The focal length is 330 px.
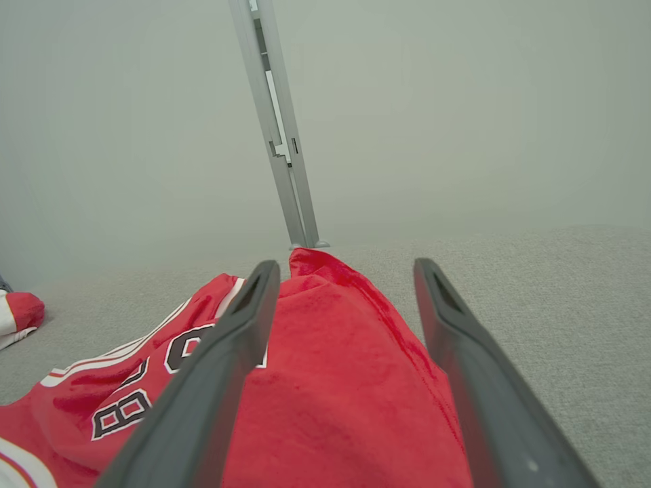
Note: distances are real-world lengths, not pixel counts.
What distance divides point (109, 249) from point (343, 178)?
70.9cm

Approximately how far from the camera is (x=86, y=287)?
55.1 cm

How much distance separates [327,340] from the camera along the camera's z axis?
10.57 inches

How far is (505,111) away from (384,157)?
263mm

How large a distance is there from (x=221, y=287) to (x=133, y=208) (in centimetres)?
68.0

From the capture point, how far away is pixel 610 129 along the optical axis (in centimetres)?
66.0

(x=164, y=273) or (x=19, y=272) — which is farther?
(x=19, y=272)

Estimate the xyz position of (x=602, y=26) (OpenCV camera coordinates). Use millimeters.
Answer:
(523, -412, 593)

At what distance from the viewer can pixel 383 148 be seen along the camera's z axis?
0.743 meters

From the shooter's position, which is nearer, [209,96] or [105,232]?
[209,96]

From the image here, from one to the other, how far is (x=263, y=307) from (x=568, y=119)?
2.686 ft

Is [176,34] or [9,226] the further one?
[9,226]

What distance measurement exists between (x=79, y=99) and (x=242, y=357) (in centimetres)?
98.7

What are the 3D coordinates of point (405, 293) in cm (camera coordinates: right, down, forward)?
(8.8, 5.5, 36.4)

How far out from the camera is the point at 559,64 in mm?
627

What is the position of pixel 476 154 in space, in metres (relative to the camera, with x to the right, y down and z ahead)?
(0.330, -0.194, 0.720)

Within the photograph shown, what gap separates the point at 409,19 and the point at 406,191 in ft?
1.127

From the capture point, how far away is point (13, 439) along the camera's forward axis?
0.267 meters

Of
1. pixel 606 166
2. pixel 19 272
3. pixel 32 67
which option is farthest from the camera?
pixel 19 272

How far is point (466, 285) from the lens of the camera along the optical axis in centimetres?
36.0

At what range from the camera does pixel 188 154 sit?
2.680 feet

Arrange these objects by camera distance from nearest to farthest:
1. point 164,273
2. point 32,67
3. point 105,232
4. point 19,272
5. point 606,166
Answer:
point 164,273
point 606,166
point 32,67
point 105,232
point 19,272

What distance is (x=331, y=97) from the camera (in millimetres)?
715
